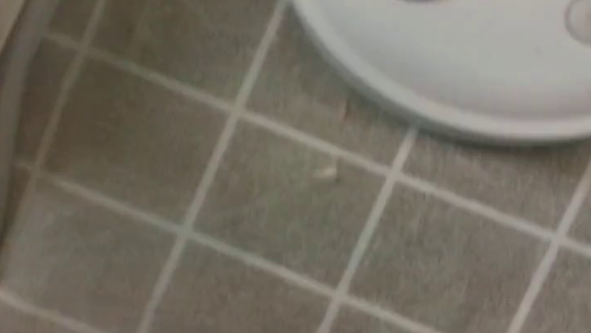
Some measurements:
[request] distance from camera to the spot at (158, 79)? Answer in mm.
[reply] It's roughly 212 millimetres from the lens.
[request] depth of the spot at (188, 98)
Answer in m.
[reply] Close to 0.211 metres.
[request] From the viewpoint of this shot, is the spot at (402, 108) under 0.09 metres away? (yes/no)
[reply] No.
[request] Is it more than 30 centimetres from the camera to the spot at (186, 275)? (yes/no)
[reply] No.
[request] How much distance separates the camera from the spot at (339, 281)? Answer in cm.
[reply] The spot at (339, 281) sits about 20.7 centimetres away.
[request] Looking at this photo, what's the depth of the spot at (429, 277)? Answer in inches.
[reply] Roughly 8.1 inches from the viewpoint.
